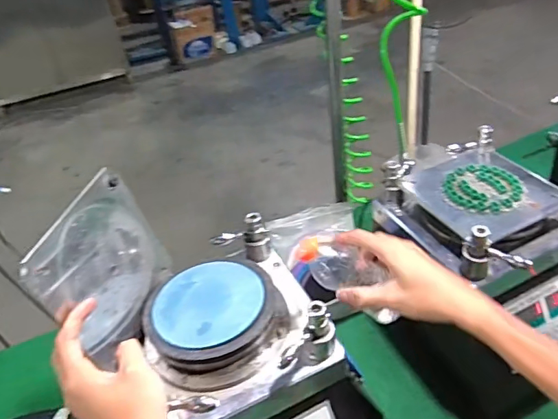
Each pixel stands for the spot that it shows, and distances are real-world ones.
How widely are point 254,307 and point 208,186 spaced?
2.386m

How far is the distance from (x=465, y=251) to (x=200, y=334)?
0.318 meters

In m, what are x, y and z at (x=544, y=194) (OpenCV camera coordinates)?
(0.355, -0.021, 0.605)

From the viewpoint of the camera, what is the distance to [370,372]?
73.4 cm

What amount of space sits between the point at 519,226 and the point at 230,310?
1.204 ft

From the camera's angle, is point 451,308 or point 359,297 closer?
point 451,308

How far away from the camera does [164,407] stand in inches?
16.38

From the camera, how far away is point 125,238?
55.2 cm

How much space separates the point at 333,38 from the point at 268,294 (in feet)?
1.848

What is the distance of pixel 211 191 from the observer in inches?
112.38

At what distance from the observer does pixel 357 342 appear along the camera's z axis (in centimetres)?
75.9

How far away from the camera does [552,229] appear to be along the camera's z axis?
1.953ft

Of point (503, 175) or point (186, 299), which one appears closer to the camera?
point (186, 299)

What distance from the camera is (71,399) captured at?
1.347 feet

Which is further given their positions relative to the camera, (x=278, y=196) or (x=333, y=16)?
(x=278, y=196)

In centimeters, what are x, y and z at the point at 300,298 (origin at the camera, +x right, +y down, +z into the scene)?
(2.8, 10.8, 57.6)

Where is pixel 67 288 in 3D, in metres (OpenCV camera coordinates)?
(-0.202, 0.075, 0.470)

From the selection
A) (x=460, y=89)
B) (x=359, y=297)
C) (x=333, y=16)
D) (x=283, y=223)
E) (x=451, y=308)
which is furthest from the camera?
(x=460, y=89)

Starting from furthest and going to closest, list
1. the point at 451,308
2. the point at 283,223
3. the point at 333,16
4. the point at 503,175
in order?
the point at 333,16 → the point at 283,223 → the point at 503,175 → the point at 451,308

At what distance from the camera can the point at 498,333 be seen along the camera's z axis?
0.398 meters

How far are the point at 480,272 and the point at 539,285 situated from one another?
0.120 metres

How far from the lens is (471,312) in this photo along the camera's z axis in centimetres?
41.3

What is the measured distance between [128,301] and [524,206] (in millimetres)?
498
